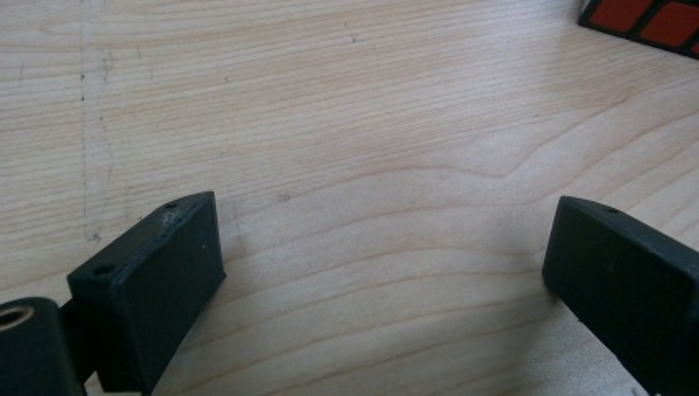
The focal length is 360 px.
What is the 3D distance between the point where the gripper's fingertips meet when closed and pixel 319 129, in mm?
36

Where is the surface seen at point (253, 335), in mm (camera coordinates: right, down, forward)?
(-24, 35, 90)

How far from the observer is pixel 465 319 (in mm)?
92

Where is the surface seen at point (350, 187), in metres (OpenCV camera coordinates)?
(0.000, -0.003, 0.109)

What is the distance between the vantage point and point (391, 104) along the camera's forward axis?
123 millimetres

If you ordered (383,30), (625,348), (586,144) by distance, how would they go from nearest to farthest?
(625,348) < (586,144) < (383,30)

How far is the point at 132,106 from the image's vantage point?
0.122 metres

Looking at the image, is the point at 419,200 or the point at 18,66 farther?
the point at 18,66

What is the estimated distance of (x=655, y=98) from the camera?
0.124 meters

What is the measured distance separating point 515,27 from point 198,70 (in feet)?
0.401

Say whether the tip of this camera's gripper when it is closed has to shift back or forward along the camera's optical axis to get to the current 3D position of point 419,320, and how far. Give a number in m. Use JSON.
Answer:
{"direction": "back", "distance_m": 0.022}

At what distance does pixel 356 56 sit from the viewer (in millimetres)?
133

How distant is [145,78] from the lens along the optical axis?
0.128 metres

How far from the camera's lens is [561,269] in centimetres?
8.2

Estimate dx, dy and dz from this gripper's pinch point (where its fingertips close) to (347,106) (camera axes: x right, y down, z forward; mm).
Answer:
(-10, -39, 9)

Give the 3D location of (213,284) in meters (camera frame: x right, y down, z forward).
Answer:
(-0.035, 0.022, 0.092)

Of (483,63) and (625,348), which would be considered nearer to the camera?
(625,348)

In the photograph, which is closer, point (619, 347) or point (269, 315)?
point (619, 347)

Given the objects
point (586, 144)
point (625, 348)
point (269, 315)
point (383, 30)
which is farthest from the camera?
point (383, 30)

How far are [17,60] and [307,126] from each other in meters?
0.113

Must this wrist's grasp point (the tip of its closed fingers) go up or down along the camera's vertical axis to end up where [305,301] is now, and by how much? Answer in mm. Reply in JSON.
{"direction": "down", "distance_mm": 19}

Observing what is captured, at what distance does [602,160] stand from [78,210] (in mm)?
162

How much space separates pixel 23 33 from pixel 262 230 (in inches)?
5.07

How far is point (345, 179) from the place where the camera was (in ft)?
0.361

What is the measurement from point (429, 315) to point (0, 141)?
145 millimetres

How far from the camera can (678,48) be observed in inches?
5.19

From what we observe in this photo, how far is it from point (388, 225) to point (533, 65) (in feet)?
0.278
